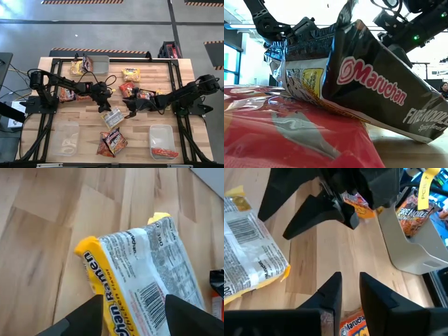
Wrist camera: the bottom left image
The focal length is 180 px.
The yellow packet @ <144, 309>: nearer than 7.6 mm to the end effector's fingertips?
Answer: nope
